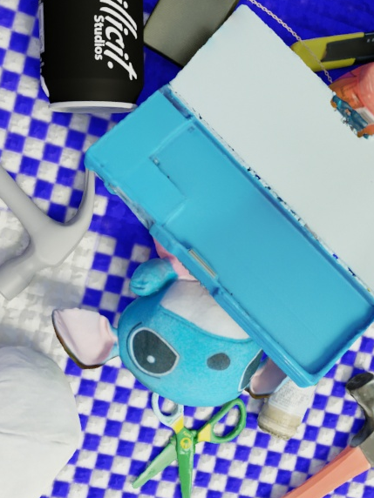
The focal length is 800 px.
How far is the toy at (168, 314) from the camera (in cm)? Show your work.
Edge pixels: (142, 262), (265, 395)
Physical size ≈ 14.9 cm
Size in pixels = sqrt((265 - 142)^2 + (395 - 262)^2) = 181 px
Depth = focal length * physical size / size in pixels = 800 * 14.9 / 181 = 65.9 cm
